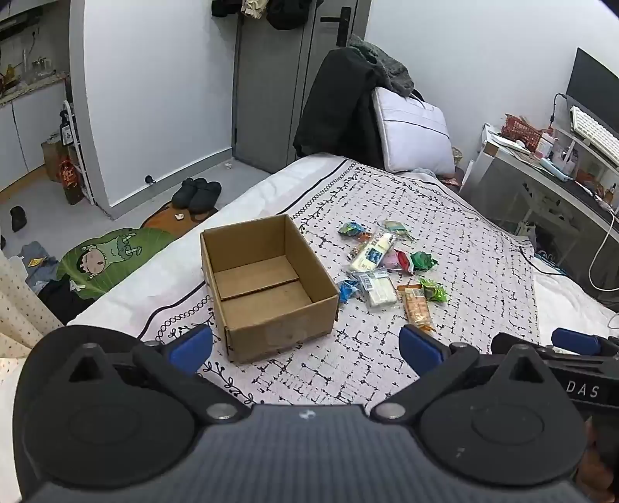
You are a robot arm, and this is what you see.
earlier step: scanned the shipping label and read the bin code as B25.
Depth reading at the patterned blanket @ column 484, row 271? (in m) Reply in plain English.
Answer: I'd estimate 0.550 meters.
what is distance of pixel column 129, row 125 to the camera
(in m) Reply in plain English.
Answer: It's roughly 1.061 meters from the lens.
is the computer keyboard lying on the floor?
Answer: no, the keyboard is up on the desk by the monitor.
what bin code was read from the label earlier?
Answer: the bin code was B25.
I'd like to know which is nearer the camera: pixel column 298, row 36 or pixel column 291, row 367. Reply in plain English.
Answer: That's pixel column 291, row 367.
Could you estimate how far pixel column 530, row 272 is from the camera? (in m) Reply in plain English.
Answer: Pixel column 530, row 272 sits about 0.573 meters away.
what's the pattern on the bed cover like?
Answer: it's white with small black markings scattered all over it.
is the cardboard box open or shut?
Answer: the cardboard box is open at the top.
